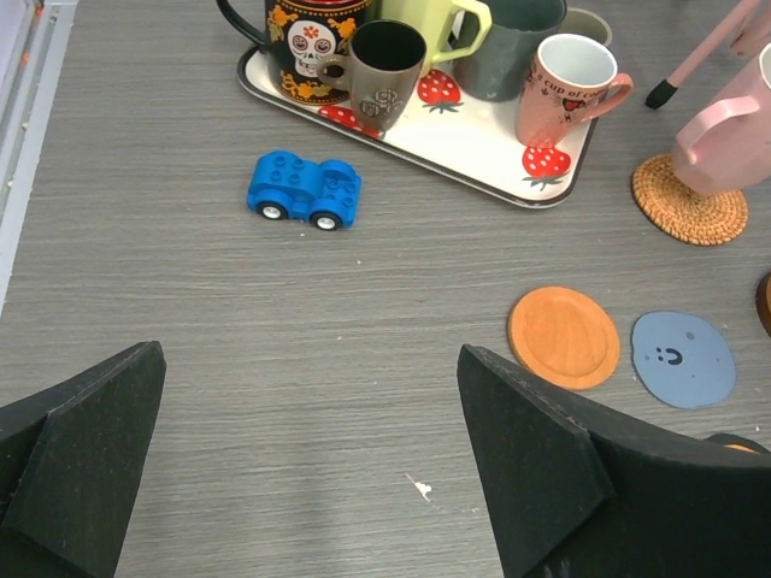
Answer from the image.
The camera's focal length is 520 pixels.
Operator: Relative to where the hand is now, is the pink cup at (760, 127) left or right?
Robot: Right, as far as I can tell.
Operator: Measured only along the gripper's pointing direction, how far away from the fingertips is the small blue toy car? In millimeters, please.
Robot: Approx. 265 mm.
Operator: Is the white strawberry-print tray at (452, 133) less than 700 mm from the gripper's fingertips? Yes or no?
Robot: Yes
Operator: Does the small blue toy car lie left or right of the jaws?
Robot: That's left.
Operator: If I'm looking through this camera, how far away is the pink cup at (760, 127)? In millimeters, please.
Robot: It's roughly 386 mm from the lens.
